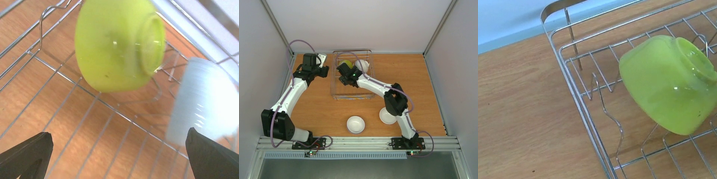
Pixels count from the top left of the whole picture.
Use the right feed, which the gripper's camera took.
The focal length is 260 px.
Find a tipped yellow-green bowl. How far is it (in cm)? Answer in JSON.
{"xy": [670, 81], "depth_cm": 23.3}
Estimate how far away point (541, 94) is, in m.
0.383
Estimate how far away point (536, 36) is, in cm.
43.1
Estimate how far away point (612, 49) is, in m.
0.399
